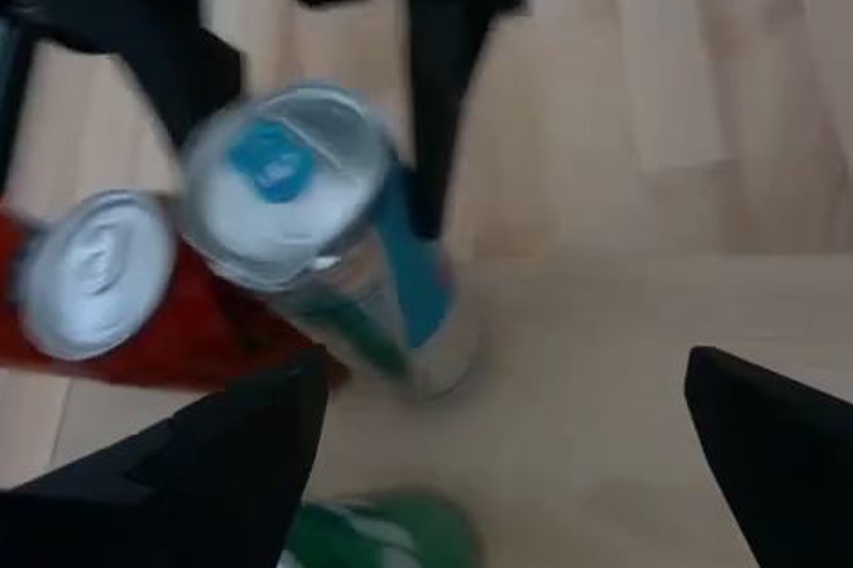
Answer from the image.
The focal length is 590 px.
Is the blue can at [321, 229] on the gripper's line, within 2.5 centimeters? (Y/N)
N
Please find the distance between the red cans at [98, 296] and the gripper's fingertips. (Unit: centimetres)
13.6 centimeters
Determine the axial distance between the fingertips and the blue can at [321, 229]. (Unit: centimetres)
2.8 centimeters
